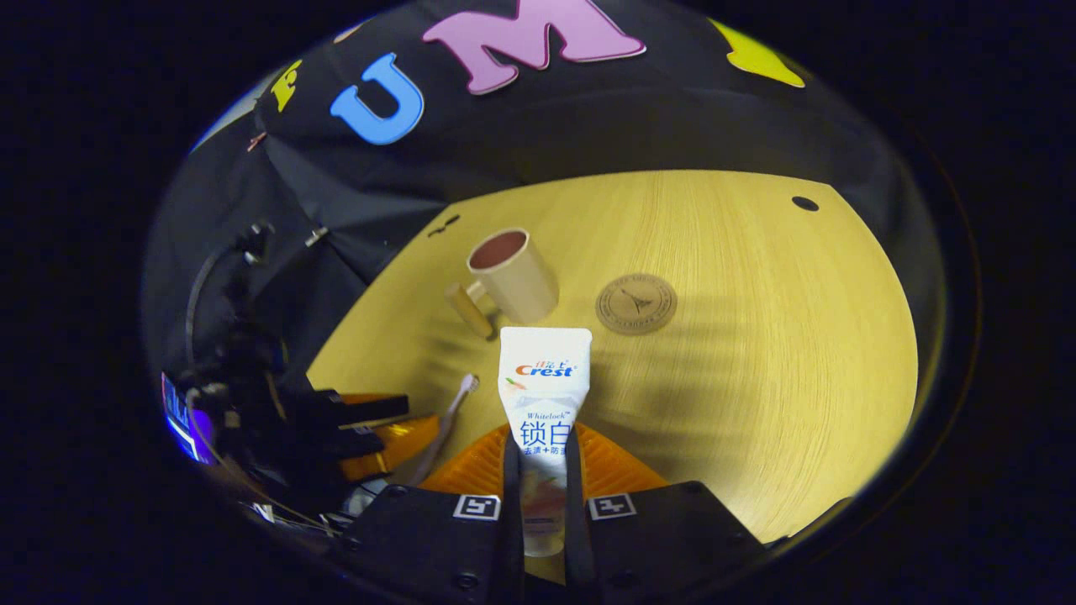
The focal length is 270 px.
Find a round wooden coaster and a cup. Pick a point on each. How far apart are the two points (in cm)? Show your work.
Round wooden coaster: at (636, 299), depth ≈ 28.4 cm
Cup: at (506, 263), depth ≈ 26.3 cm
Difference across the image ≈ 14.6 cm
Depth difference = 28.4 - 26.3 = 2.1 cm
Distance = √(difference across the image² + depth difference²) = √(14.6² + 2.1²) = 14.8 cm
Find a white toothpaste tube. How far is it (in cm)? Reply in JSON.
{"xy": [543, 376], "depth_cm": 14.1}
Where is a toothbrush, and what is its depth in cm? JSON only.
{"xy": [468, 385], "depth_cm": 28.8}
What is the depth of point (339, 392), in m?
0.41
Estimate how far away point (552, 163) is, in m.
0.52
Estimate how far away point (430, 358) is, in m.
0.36
